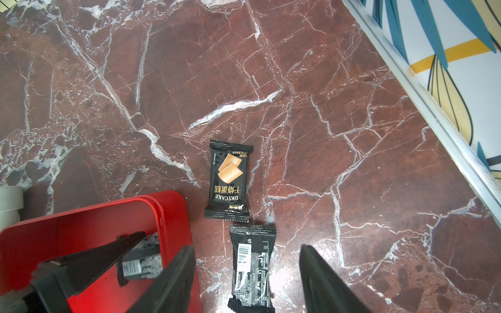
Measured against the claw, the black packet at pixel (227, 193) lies left.
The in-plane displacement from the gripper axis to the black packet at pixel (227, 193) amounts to 2.4 cm left and 4.4 cm down.
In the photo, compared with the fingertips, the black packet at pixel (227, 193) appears higher.
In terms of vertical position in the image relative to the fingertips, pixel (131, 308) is further down.
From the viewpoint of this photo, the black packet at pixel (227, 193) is 20.8 cm away.
